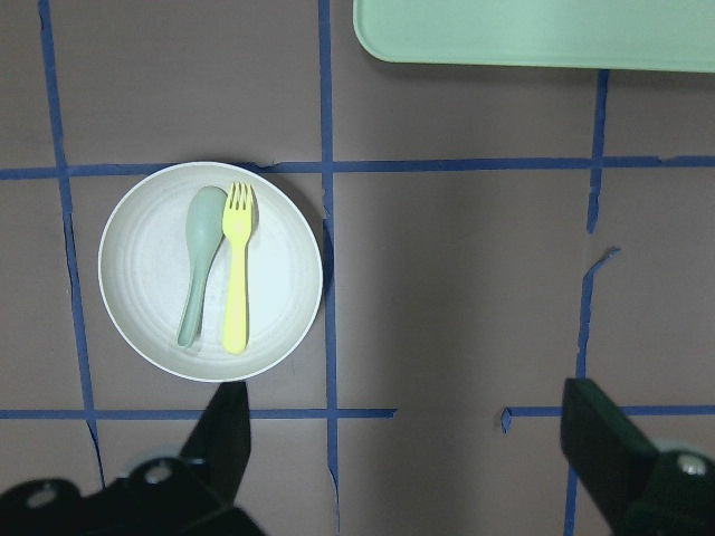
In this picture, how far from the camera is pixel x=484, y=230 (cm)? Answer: 47.8 cm.
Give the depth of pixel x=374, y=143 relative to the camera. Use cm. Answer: 46.5 cm.
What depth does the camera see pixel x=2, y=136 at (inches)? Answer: 18.4 in.
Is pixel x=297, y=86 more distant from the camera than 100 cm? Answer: No.
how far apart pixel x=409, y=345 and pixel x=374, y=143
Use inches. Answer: 7.6 in.
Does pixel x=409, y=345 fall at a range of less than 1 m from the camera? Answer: Yes.
